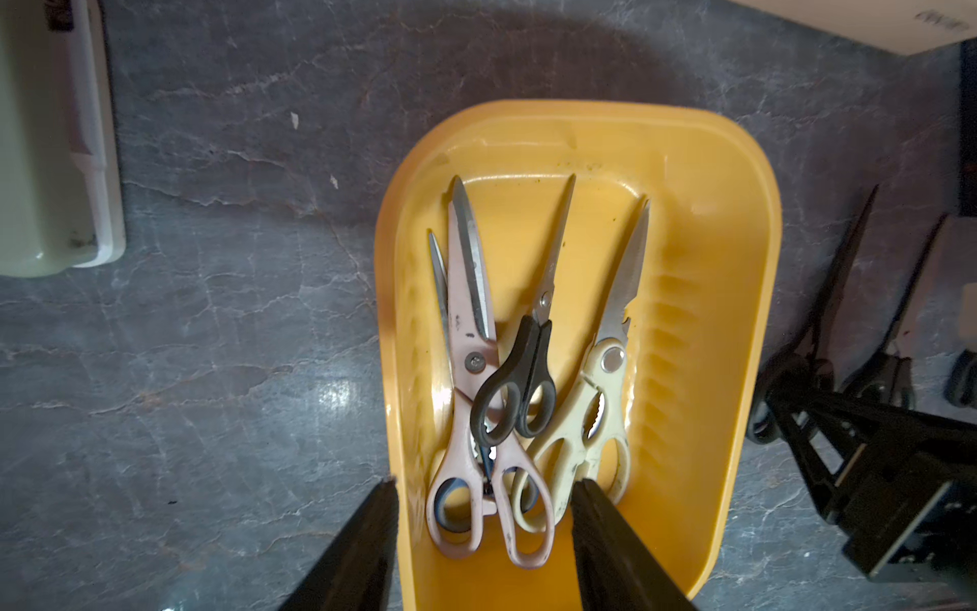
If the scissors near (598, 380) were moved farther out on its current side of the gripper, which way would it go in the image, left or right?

right

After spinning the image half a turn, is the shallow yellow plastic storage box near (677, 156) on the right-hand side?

no

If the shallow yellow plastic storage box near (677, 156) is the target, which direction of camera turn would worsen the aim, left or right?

left

